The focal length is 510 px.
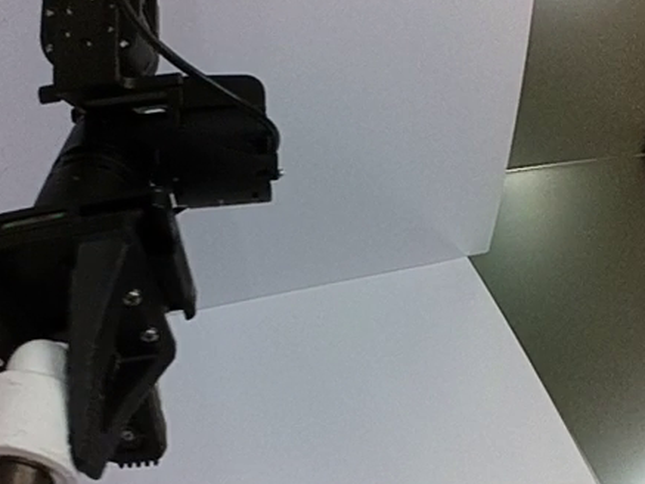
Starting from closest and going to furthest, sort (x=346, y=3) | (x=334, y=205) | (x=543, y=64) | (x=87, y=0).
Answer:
(x=87, y=0), (x=346, y=3), (x=334, y=205), (x=543, y=64)

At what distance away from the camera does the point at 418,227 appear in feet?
2.973

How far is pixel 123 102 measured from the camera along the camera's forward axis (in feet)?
0.835

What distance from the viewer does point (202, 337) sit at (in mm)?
867

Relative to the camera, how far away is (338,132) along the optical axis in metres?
0.743

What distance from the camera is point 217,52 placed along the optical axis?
622 millimetres

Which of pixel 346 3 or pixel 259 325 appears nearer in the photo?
pixel 346 3

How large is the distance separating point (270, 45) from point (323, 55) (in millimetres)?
74

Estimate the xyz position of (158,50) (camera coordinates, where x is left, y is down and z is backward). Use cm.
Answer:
(9.1, -10.7, -26.2)

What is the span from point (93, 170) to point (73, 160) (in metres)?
0.016

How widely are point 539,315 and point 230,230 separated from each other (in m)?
0.584

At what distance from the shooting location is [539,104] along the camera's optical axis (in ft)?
4.021

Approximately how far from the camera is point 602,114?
1.286m

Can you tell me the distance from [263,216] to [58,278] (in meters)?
0.641

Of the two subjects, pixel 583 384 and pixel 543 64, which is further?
pixel 543 64

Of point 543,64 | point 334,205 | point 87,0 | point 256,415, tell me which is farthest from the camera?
point 543,64

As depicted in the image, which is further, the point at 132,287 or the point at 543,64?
the point at 543,64

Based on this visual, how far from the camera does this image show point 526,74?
3.817ft

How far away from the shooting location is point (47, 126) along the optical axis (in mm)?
615

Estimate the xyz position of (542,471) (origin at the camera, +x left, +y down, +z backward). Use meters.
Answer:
(-0.325, 0.335, -0.648)

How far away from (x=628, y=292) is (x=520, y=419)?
436mm

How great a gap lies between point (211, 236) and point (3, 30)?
1.488 feet

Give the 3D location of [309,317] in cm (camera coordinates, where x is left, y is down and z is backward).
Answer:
(2.4, 13.4, -89.1)
